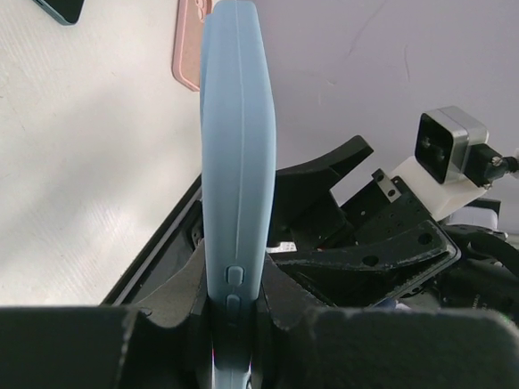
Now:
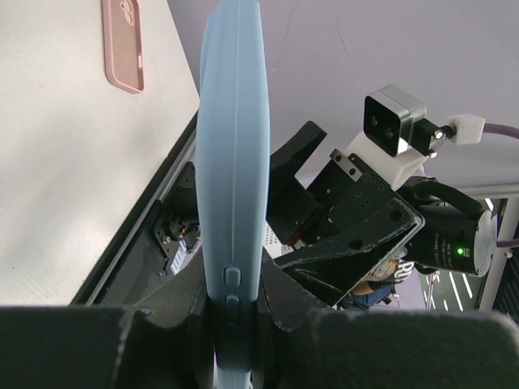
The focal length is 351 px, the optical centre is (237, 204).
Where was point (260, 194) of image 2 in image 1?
moved
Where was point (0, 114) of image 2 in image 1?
[73, 98]
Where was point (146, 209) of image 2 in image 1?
[185, 209]
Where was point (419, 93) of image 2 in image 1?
[477, 131]
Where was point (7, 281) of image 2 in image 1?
[54, 268]
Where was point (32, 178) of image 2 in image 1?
[91, 166]
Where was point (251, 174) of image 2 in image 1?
moved
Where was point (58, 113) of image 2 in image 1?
[124, 103]
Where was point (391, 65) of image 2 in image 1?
[454, 99]
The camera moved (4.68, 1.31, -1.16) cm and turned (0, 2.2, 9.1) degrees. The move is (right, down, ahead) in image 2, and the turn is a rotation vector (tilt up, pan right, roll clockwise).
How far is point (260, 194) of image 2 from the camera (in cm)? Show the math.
Same point in image 1: it moved, so can't triangulate
Estimated depth ≈ 6.8 cm
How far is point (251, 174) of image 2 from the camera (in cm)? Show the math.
Same point in image 1: it moved, so can't triangulate
Estimated depth ≈ 6.5 cm
